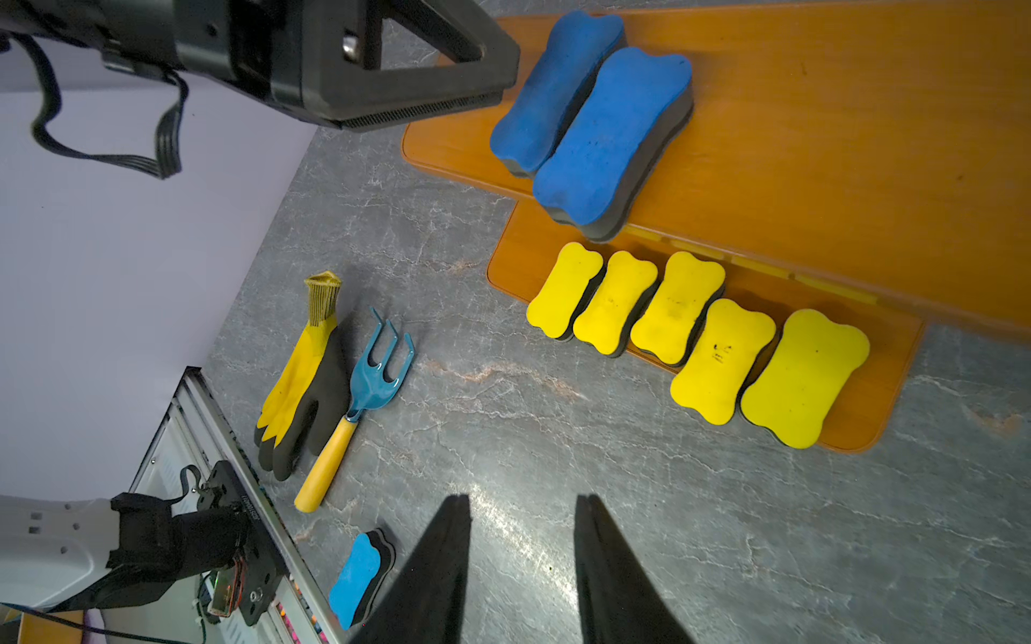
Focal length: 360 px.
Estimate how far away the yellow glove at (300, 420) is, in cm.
39.3
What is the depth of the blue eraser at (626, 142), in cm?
14.5
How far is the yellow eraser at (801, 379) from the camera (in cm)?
19.6
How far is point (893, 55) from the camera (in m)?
0.12
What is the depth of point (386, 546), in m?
0.34
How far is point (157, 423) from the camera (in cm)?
60.1
